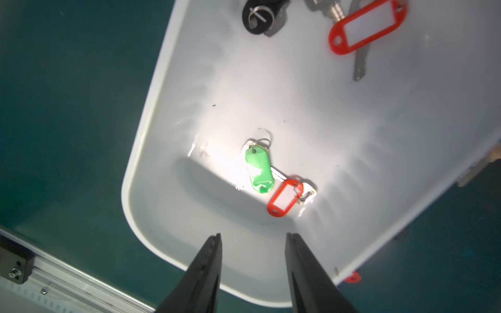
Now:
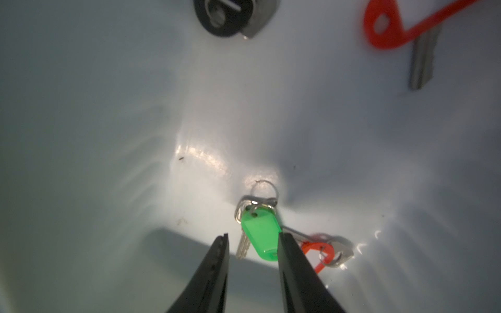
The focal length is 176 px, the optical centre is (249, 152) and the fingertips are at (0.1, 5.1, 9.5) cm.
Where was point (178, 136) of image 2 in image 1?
[215, 89]
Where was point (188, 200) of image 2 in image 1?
[211, 137]
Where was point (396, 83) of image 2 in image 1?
[345, 75]
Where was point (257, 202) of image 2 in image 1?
[257, 144]
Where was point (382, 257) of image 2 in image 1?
[334, 195]
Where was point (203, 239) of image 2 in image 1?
[216, 171]
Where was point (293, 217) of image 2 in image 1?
[279, 158]
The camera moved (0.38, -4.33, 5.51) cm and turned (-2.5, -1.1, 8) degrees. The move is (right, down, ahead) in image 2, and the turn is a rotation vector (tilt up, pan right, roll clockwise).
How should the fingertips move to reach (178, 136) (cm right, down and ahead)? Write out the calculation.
In image 1: (215, 89)
Lens distortion: small, but non-square pixels can throw off triangulation
Estimated depth: about 9.4 cm
Right of the camera = (x - centre x) * depth / focal length = (178 - 249) * 9.4 / 176 = -3.8 cm
Down from the camera = (y - centre y) * depth / focal length = (136 - 152) * 9.4 / 176 = -0.9 cm
Offset = (right, down, depth) - fingertips = (-3.8, -0.9, 9.4) - (0.1, 5.1, 9.5) = (-3.9, -6.0, -0.1) cm
Between the fingers? no
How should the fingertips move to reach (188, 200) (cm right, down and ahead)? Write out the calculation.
In image 1: (211, 137)
Lens distortion: small
Without the rotation = (211, 137) rotated by (2.5, 1.1, -8) degrees = (212, 135)
Disparity in y = 135 - 200 = -65 px
Pixels from centre = 135 - 152 = -17 px
Depth = (focal length * move down - pixels from centre * move ahead) / disparity = (176 * (-4.33) - (-17) * 5.51) / (-65) = (-762.08 - (-93.67)) / (-65) = -668.41 / (-65) = 10.3 cm
Right of the camera: about -3.6 cm
Down from the camera: about 2.6 cm
Offset = (right, down, depth) - fingertips = (-3.6, 2.6, 10.3) - (0.1, 5.1, 9.5) = (-3.7, -2.5, 0.8) cm
Between the fingers? no
